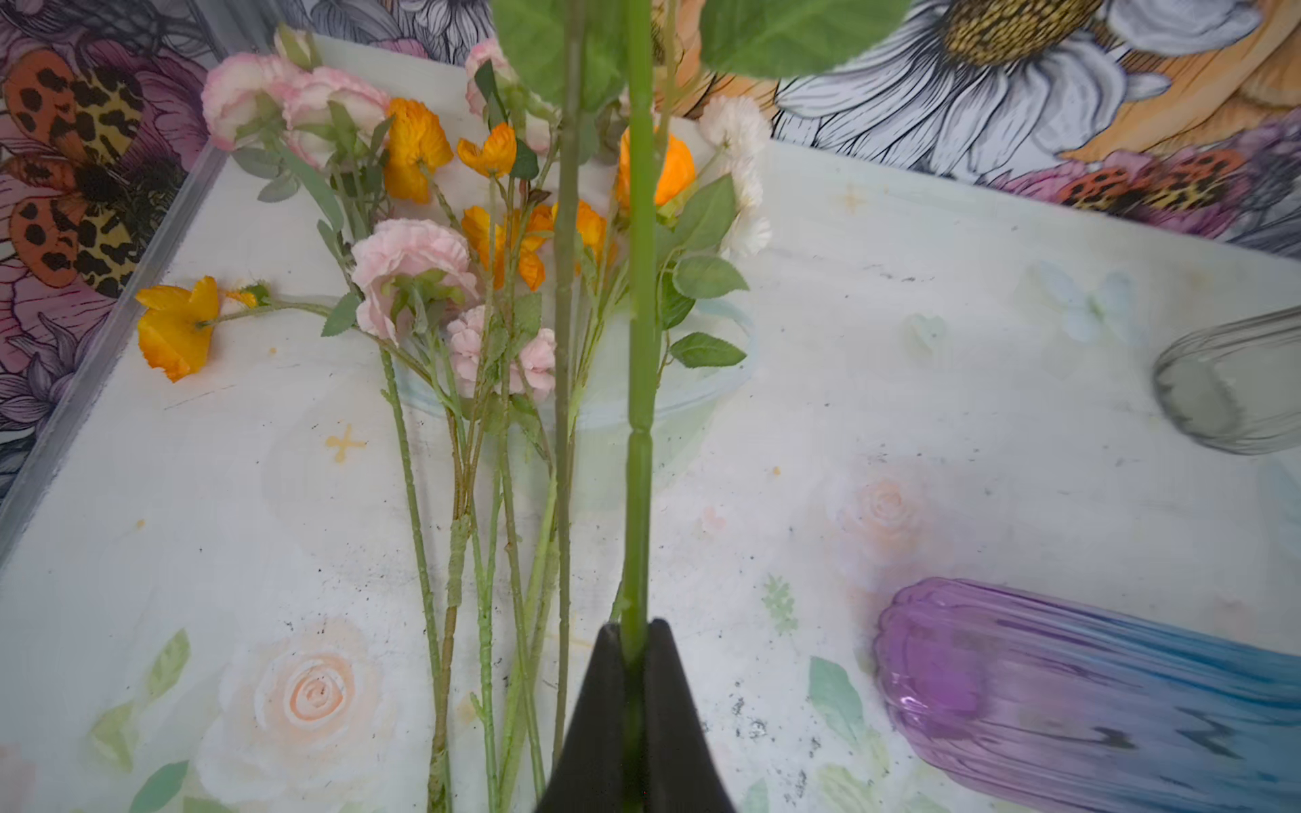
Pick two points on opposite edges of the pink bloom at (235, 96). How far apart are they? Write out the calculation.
Physical span ≈ 6.6 cm
Edges: (207, 124), (278, 56)
Apparent span = sqrt((278 - 207)^2 + (124 - 56)^2) = 98 px
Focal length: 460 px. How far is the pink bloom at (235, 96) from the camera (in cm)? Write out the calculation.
Depth = focal length * physical span / apparent span = 460 * 6.6 / 98 = 31.0 cm
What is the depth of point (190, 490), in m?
0.277
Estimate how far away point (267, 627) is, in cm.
26.0
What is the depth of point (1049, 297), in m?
0.432
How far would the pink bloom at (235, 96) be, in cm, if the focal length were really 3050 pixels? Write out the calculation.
Depth = focal length * physical span / apparent span = 3050 * 6.6 / 98 = 205.4 cm
